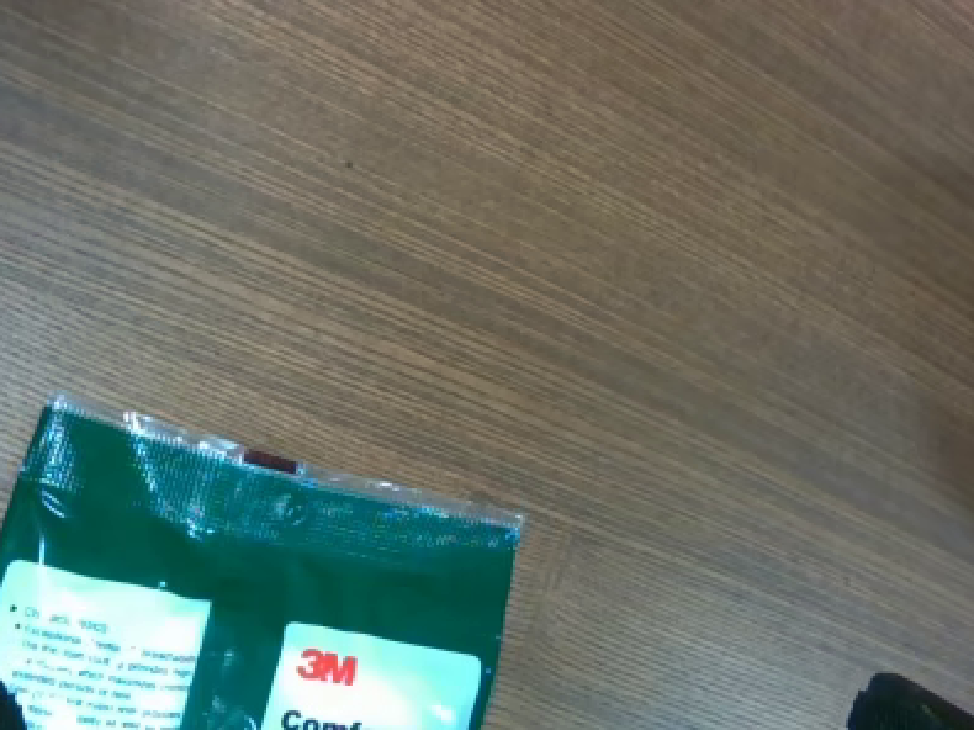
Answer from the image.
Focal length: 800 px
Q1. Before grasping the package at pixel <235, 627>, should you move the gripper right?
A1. No

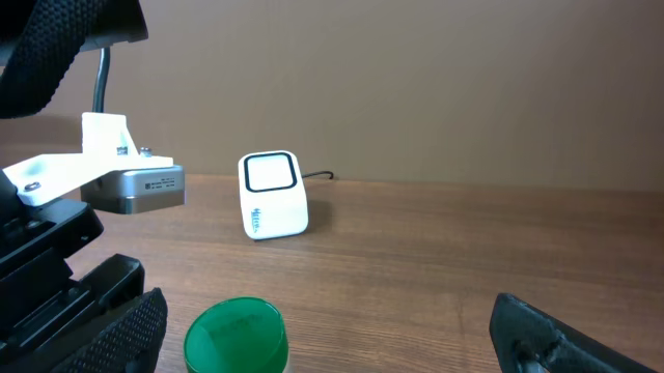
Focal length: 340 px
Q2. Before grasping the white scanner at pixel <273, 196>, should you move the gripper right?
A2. No

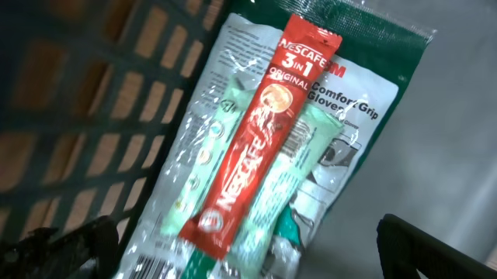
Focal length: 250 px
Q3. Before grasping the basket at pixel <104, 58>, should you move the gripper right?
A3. No

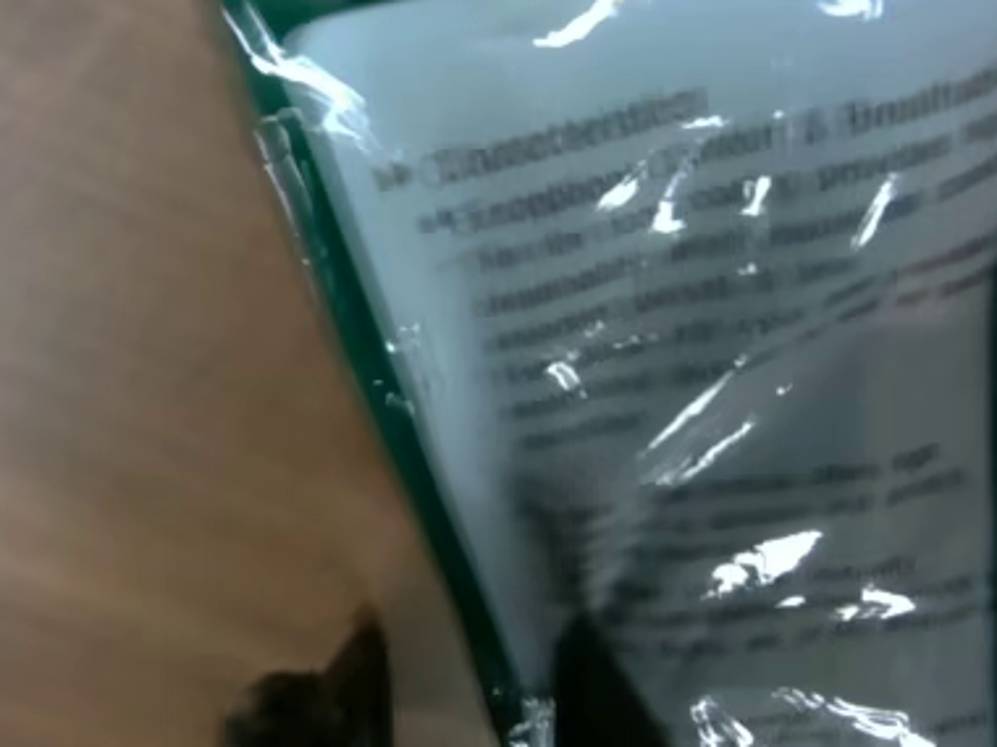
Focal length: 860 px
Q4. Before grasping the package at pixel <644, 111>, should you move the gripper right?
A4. Yes

